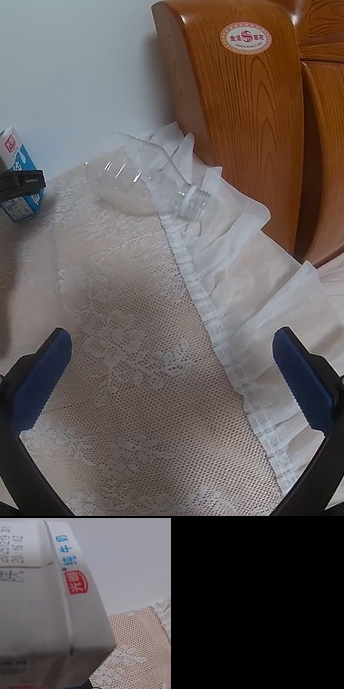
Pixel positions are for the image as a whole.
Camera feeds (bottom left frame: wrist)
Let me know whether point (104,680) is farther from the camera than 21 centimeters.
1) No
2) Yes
1)
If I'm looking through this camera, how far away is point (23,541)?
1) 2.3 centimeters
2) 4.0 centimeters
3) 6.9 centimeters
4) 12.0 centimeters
3)
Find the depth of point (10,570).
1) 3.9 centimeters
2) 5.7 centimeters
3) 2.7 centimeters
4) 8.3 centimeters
2)
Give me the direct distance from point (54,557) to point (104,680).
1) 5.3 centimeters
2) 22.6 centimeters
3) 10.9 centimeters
3)
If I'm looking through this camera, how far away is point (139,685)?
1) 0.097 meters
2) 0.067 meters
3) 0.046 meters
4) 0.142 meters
4)
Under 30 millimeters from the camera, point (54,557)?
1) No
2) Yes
1)
